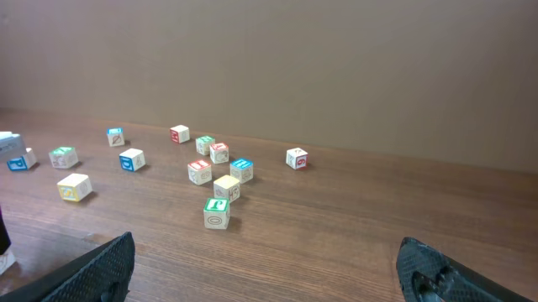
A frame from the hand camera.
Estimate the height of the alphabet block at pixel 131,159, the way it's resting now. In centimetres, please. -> 2.9 cm
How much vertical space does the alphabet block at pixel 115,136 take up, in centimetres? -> 3.1 cm
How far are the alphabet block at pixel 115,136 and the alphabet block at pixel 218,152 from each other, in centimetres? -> 24.2 cm
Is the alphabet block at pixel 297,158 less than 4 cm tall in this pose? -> yes
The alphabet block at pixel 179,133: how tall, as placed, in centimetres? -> 3.0 cm
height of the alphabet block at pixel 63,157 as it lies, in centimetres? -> 2.9 cm
